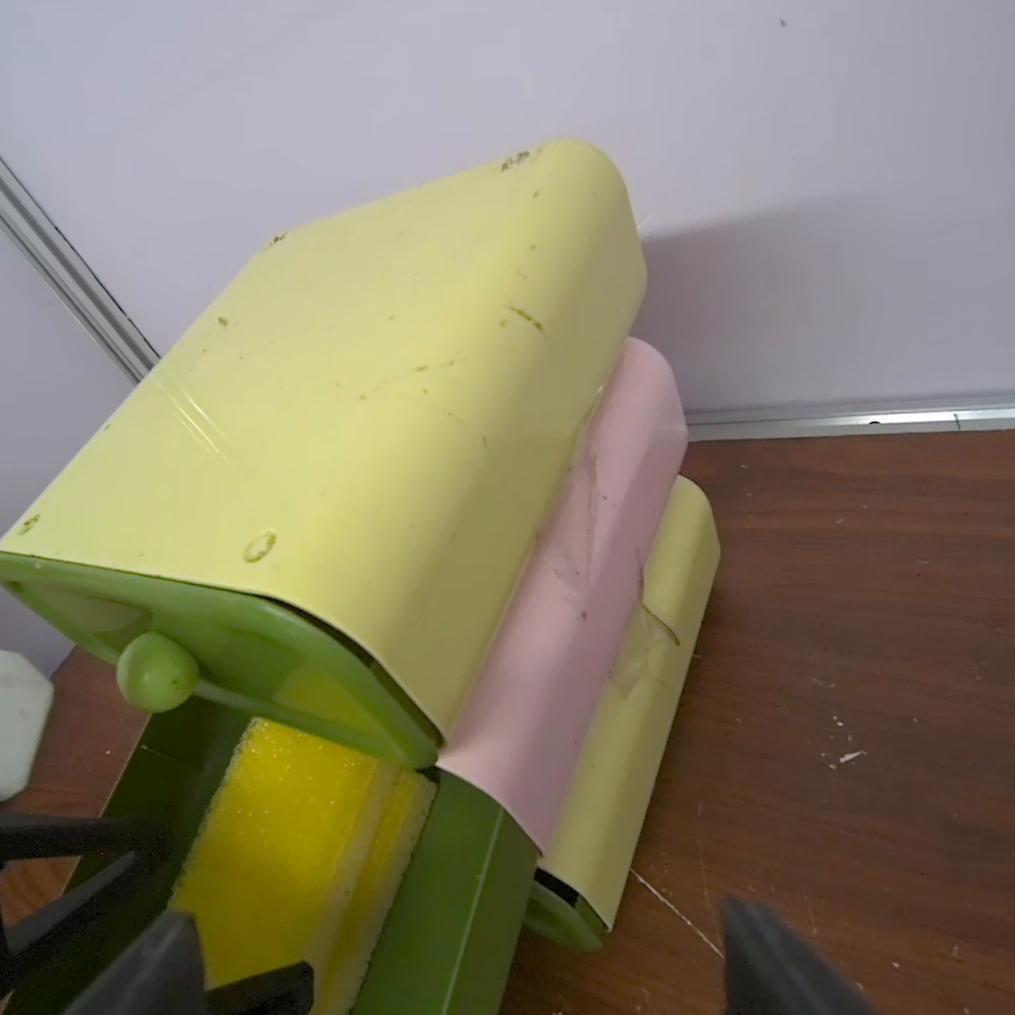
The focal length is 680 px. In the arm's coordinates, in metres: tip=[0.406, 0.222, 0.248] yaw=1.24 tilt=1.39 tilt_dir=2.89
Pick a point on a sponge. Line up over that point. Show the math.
Sponge: pixel (287, 823)
Spot straight below the gripper: below the picture
Offset right in the picture: about -0.107 m
Offset up in the picture: about 0.103 m
Picture right, in the arm's axes = (cos(yaw), sin(yaw)) = (cos(1.24), sin(1.24)) = (0.325, 0.946)
Picture up, in the arm's axes = (-sin(yaw), cos(yaw)) = (-0.946, 0.325)
Move = offset right * picture right + offset up * picture up = -0.107 * (0.325, 0.946) + 0.103 * (-0.946, 0.325) = (-0.132, -0.068) m
Goal = tip + move = (0.406, 0.222) + (-0.132, -0.068) = (0.274, 0.154) m
Length of the move = sqrt((-0.132)^2 + (-0.068)^2) = 0.148 m
Lined up already (within 0.02 m)? 0.148 >= 0.02, so no
